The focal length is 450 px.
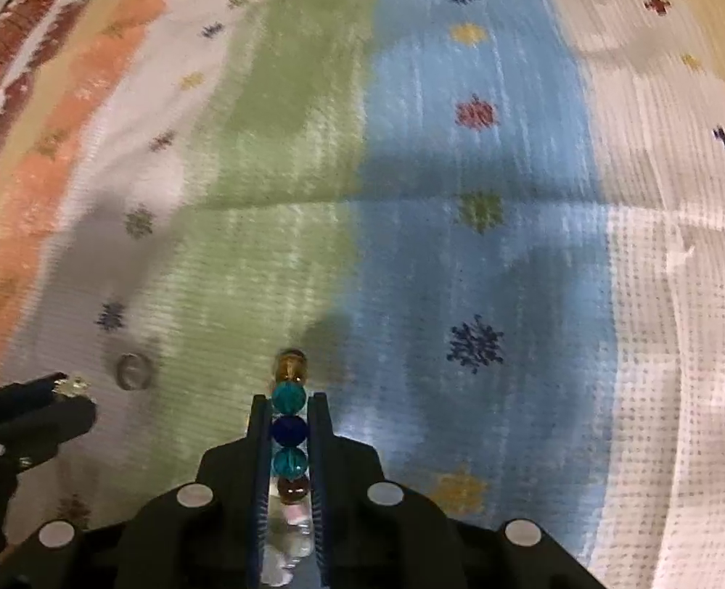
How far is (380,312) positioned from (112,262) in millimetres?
165

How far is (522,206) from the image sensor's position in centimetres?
18.9

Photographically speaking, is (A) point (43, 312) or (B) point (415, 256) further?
(A) point (43, 312)

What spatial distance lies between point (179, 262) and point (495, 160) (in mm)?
170

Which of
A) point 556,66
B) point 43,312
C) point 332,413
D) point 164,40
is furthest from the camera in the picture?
point 164,40

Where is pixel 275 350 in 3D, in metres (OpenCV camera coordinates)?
(-0.039, 0.025, 0.196)

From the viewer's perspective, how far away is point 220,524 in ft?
0.233

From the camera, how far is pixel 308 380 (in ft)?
0.614

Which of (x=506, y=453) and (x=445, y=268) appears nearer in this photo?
(x=506, y=453)

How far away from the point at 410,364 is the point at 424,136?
0.113 meters

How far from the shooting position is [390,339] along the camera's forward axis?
18.6cm

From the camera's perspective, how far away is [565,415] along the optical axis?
157 mm

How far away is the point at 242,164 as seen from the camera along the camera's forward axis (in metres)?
0.235

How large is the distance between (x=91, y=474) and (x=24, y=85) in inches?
18.90

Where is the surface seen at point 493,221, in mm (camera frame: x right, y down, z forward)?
(59, -32, 190)

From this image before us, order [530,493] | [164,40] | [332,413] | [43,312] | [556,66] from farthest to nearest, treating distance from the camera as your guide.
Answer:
[164,40]
[43,312]
[556,66]
[332,413]
[530,493]

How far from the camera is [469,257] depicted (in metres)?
0.189

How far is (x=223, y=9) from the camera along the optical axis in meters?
0.308

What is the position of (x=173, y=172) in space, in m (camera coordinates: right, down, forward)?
(-0.113, -0.076, 0.247)

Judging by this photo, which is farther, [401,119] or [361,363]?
[401,119]

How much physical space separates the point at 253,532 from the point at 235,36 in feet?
1.077

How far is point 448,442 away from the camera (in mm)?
166

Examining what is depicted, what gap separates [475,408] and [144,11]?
1.515 ft
